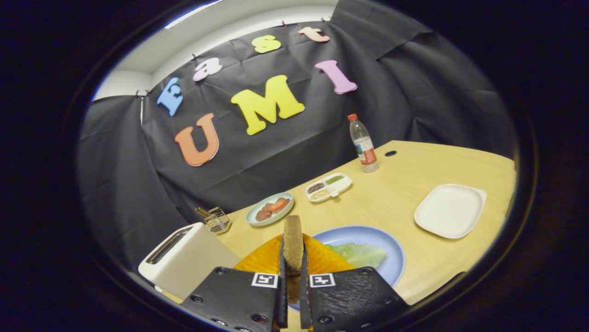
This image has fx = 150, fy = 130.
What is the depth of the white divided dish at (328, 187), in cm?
55.3
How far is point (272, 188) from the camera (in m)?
0.850
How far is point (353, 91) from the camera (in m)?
0.785
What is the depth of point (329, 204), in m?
0.431
